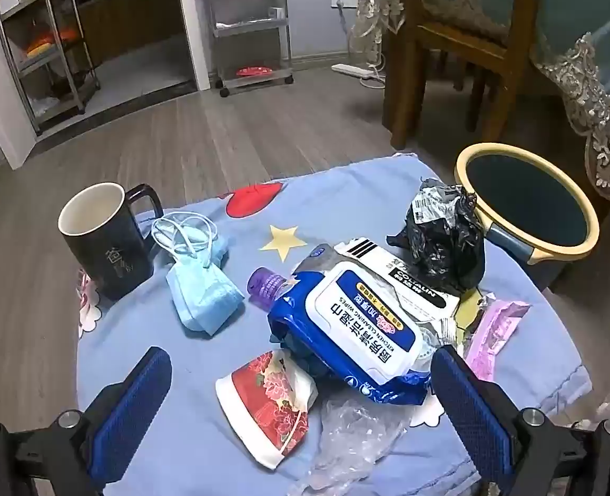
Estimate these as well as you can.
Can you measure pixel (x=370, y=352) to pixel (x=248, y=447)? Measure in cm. 12.2 cm
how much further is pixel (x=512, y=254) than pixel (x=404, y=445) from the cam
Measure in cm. 12.5 cm
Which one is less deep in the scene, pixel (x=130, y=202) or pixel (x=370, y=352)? pixel (x=370, y=352)
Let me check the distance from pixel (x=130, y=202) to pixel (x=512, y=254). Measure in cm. 45.2 cm
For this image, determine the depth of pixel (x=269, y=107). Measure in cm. 120.1 cm
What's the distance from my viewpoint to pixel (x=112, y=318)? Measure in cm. 31.1 cm
